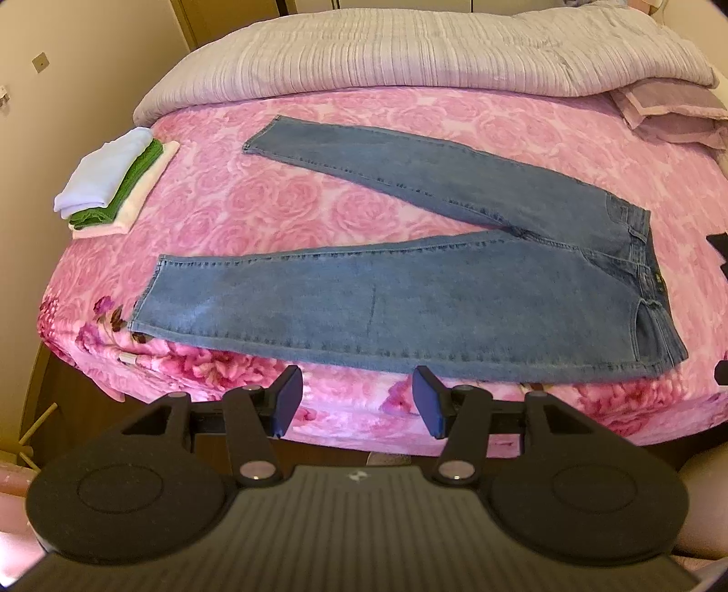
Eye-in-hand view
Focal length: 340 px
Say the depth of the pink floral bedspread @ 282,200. about 61.3 cm
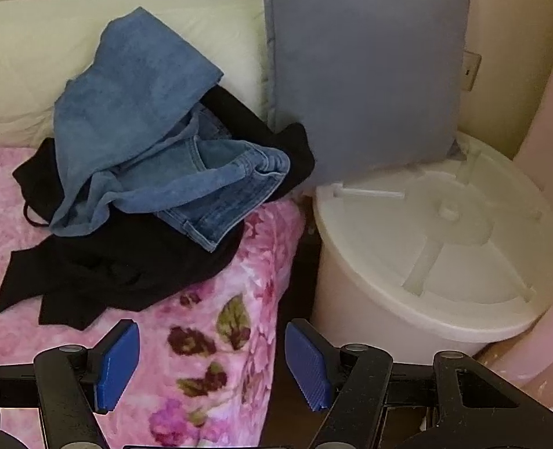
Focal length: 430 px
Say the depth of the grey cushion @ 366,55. about 59.2 cm
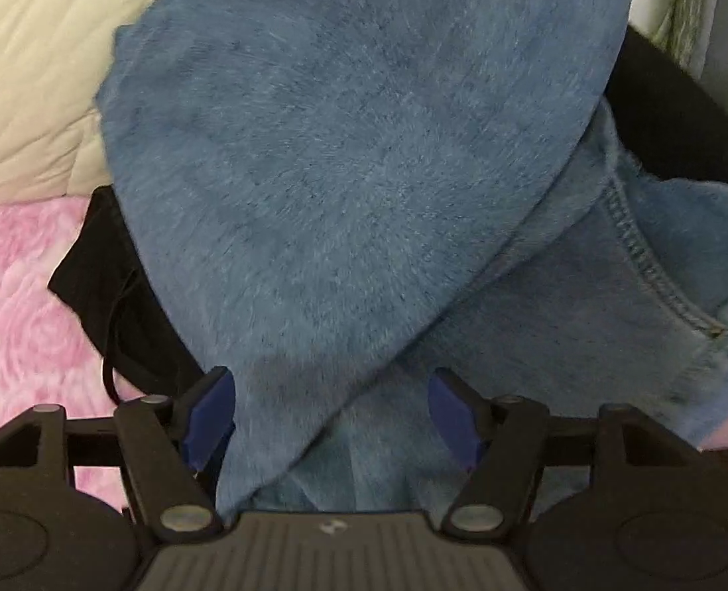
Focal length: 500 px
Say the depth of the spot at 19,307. about 32.6 cm
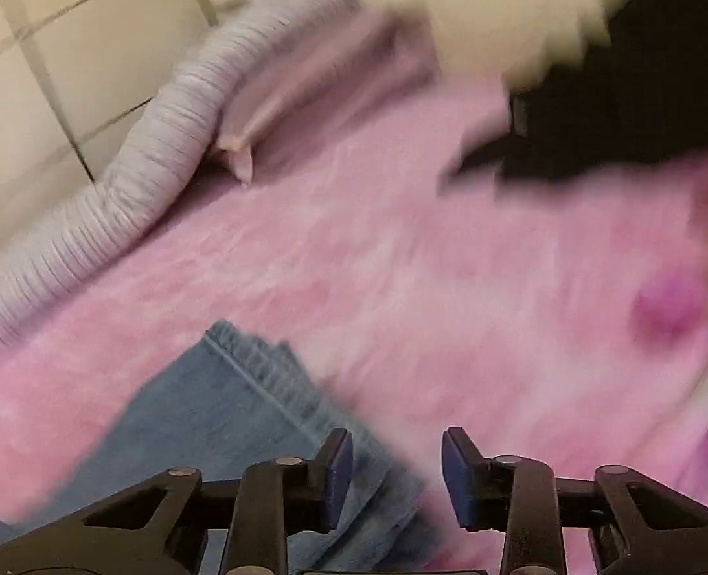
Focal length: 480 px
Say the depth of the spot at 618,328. about 23.6 cm
